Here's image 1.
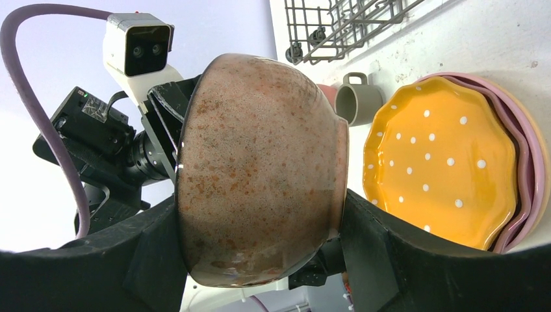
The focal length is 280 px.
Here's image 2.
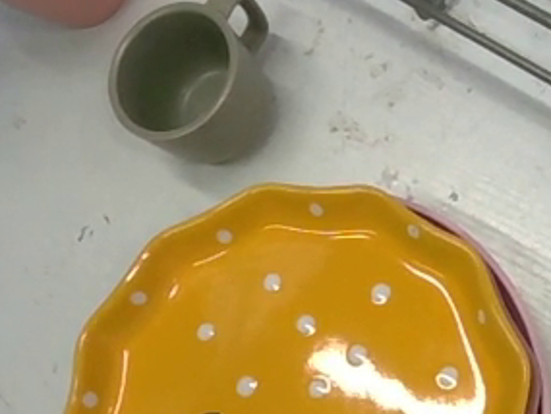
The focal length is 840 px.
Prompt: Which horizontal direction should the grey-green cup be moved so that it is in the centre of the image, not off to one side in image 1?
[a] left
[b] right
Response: [a]

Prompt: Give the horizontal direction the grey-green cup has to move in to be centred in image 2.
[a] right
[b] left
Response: [a]

